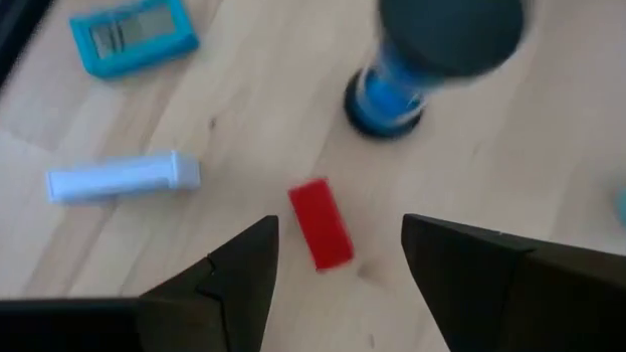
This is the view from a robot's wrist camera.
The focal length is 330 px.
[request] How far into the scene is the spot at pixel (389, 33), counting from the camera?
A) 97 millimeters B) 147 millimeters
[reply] A) 97 millimeters
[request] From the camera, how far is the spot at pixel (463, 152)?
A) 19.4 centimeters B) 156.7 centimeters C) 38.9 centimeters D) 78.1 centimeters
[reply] A) 19.4 centimeters
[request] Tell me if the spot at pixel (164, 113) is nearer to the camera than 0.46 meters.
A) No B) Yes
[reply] B) Yes
